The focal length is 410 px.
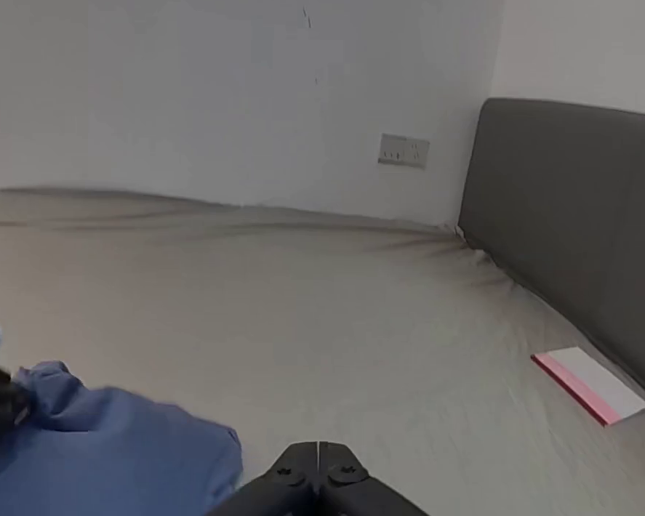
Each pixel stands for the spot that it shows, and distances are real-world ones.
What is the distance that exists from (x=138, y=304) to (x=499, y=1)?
149.9 centimetres

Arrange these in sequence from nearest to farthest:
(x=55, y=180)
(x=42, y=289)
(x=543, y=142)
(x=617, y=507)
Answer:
(x=617, y=507), (x=42, y=289), (x=543, y=142), (x=55, y=180)

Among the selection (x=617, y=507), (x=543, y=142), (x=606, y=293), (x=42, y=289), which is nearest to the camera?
(x=617, y=507)

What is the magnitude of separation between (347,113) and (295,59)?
246mm

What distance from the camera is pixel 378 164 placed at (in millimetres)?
1397

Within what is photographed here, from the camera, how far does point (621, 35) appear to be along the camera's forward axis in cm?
75.2

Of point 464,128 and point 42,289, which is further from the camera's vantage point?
point 464,128

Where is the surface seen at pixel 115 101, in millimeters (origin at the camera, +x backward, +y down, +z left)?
(-1186, -518, 676)

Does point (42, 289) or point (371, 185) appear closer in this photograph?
point (42, 289)

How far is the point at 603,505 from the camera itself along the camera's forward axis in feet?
1.23

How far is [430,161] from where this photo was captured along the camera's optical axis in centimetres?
141.8

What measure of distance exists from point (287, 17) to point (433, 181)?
0.76 metres

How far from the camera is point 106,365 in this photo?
0.52m

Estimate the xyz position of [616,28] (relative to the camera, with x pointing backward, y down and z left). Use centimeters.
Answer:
(-76.5, -58.6, -73.7)

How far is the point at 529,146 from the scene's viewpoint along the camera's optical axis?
1048 mm

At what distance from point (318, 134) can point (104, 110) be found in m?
0.72

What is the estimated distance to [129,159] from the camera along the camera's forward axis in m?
1.26

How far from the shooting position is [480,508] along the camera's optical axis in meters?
0.38

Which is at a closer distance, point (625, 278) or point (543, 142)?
point (625, 278)

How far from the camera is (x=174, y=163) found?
1294mm

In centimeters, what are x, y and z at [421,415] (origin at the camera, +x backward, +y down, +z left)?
(-52.6, 21.4, -13.5)

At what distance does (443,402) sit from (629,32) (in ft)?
3.17

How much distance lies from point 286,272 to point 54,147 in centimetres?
98.3
